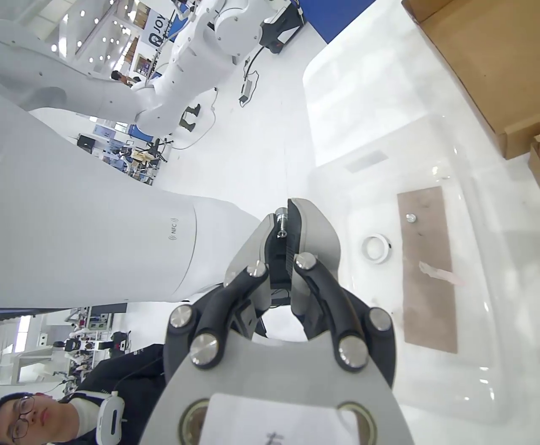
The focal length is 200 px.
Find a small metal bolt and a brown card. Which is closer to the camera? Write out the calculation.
Small metal bolt: at (280, 218), depth ≈ 12.6 cm
Brown card: at (428, 295), depth ≈ 26.4 cm
Compare the depths: 12.6 < 26.4
Closer: small metal bolt
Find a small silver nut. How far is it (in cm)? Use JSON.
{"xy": [410, 218], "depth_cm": 30.0}
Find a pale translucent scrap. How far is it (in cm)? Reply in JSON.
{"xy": [438, 274], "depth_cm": 26.1}
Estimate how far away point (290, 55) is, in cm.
197.1
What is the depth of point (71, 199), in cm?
23.2
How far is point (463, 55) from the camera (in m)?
0.286
